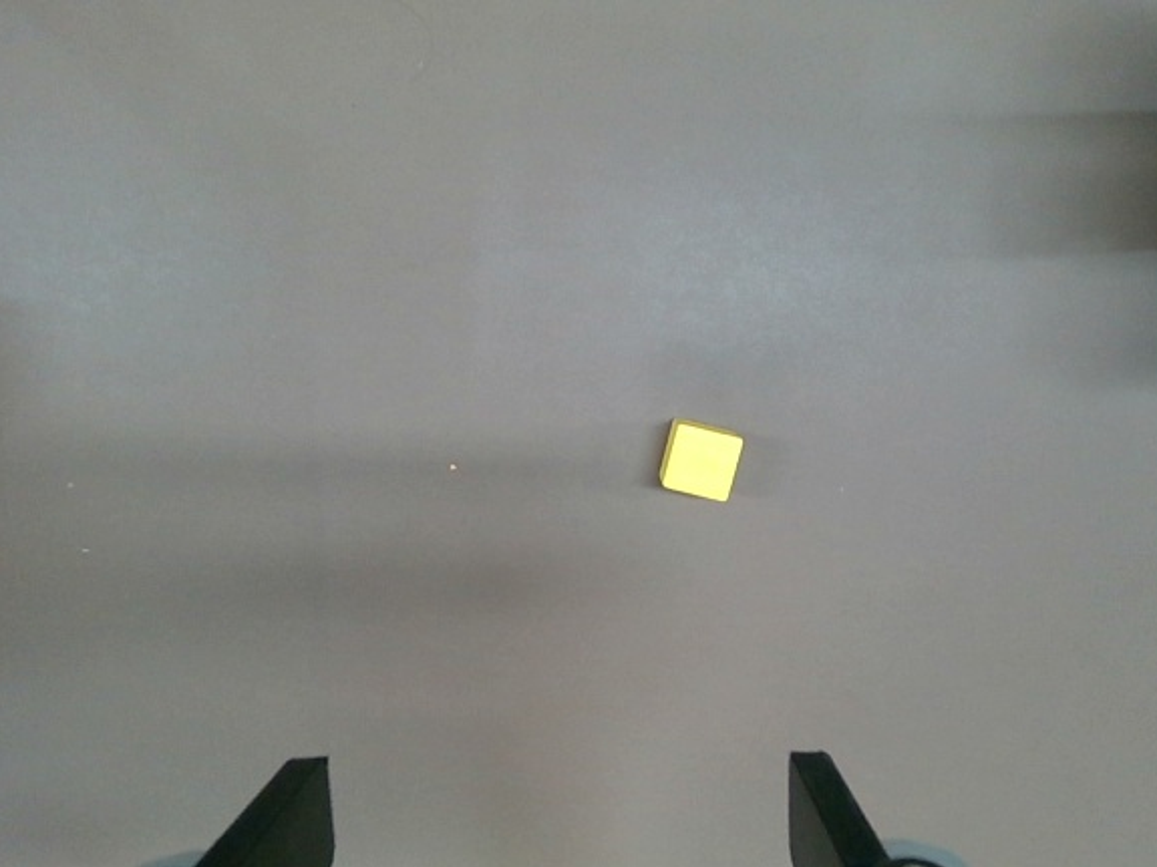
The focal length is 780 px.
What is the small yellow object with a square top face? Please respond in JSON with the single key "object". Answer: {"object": "block"}
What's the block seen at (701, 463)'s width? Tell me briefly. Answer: About 5.8 cm, judging by the image.
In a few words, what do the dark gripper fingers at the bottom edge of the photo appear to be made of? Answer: Black plastic or rubber, apparently
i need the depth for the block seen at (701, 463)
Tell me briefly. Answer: It's 58.1 cm away.
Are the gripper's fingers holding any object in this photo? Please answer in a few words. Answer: No, they are empty.
